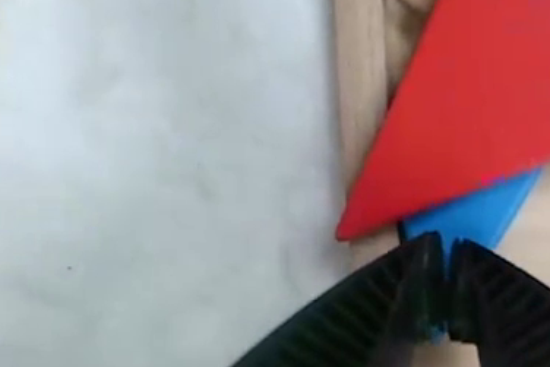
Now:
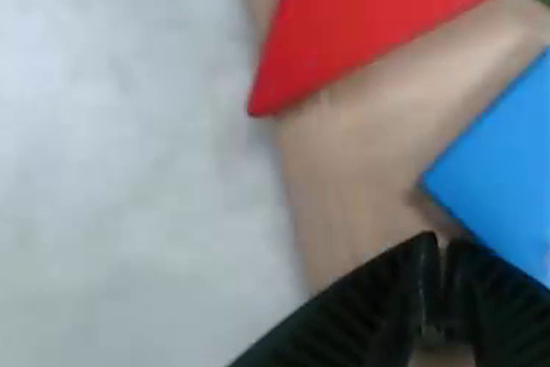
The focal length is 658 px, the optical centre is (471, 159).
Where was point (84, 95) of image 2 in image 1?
[166, 194]
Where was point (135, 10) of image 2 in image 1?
[229, 123]
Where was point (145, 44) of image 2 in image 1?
[232, 154]
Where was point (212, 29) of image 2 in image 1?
[297, 149]
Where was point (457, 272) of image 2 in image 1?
on the gripper
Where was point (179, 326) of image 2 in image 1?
out of view
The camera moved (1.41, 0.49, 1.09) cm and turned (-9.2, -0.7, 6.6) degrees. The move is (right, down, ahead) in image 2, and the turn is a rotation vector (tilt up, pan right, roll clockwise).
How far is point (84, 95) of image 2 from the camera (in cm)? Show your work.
In image 1: (166, 194)
Lens distortion: small
Corrected for the turn = (166, 194) rotated by (9.2, 0.7, -6.6) degrees = (176, 123)
Shift in x = 176 - 84 = 92 px
Pixels from centre = 176 - 471 = -295 px
Depth = (focal length × move right - pixels from centre × move ahead) / shift = (658 × 1.41 - (-295) × 1.09) / 92 = (927.78 - (-321.55)) / 92 = 1249.33 / 92 = 13.6 cm
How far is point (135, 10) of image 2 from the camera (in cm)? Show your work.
In image 1: (229, 123)
Lens distortion: small
Corrected for the turn = (229, 123) rotated by (9.2, 0.7, -6.6) degrees = (225, 44)
Shift in x = 225 - 135 = 90 px
Pixels from centre = 225 - 471 = -246 px
Depth = (focal length × move right - pixels from centre × move ahead) / shift = (658 × 1.41 - (-246) × 1.09) / 90 = (927.78 - (-268.14)) / 90 = 1195.92 / 90 = 13.3 cm
